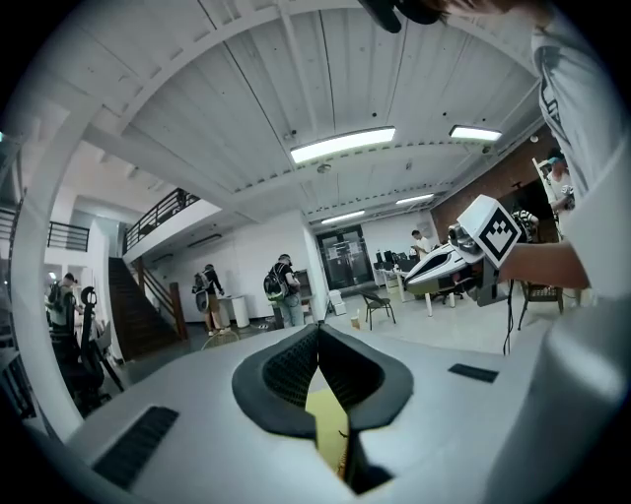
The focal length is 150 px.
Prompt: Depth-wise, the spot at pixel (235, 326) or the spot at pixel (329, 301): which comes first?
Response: The spot at pixel (235, 326)

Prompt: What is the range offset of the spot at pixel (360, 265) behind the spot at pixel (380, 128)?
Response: ~3.41 m

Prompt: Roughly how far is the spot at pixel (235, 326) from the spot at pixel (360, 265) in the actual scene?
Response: ~3.96 m

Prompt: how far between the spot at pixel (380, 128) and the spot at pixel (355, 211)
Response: ~2.59 m

